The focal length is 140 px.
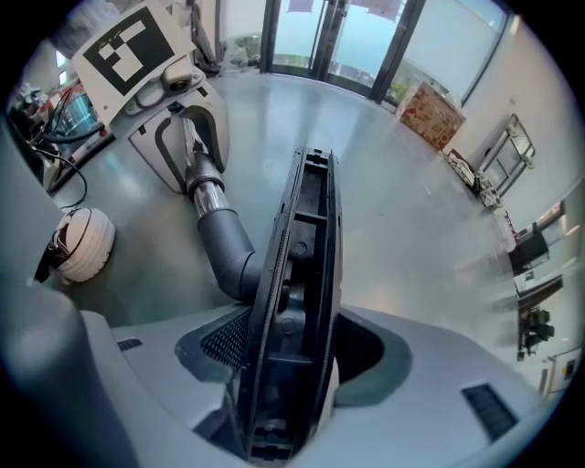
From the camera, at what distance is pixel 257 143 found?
0.25 m

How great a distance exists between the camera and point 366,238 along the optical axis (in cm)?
18.3

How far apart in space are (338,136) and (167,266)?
1.521ft

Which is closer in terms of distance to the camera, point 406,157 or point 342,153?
point 342,153

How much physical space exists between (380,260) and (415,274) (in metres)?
0.07

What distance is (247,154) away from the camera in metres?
0.23

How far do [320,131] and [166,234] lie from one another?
1.366ft

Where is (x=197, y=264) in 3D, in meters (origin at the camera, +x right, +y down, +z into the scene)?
(-0.109, 0.033, 0.139)

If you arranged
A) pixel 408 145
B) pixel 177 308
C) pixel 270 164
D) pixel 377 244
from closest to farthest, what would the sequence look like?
1. pixel 177 308
2. pixel 377 244
3. pixel 270 164
4. pixel 408 145

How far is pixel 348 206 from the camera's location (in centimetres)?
20.5

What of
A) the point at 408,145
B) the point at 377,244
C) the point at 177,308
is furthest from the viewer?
the point at 408,145

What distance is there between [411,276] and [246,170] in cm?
31.2

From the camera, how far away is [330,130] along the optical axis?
1.107ft

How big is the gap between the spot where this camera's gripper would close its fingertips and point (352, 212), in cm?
16.3

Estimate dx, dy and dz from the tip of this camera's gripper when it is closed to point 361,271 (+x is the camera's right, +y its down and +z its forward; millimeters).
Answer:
(94, -8, 52)

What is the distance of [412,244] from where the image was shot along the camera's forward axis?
19.4cm

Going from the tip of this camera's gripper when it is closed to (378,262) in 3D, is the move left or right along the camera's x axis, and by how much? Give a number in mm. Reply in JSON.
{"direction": "right", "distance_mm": 126}

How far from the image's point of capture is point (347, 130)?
0.37 m

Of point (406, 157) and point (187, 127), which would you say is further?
point (406, 157)

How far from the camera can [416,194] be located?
271mm

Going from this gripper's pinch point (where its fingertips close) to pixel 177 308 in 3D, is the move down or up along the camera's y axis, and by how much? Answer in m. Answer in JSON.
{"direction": "down", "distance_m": 0.028}

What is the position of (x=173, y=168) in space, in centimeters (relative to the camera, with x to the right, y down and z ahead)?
(-14.2, -8.0, 12.4)

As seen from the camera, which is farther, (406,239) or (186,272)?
(406,239)

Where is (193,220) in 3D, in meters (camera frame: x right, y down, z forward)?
(-0.133, -0.020, 0.162)

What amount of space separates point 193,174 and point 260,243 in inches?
4.71

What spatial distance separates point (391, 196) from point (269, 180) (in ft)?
0.79

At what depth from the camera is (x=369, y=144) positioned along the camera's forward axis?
13.47 inches
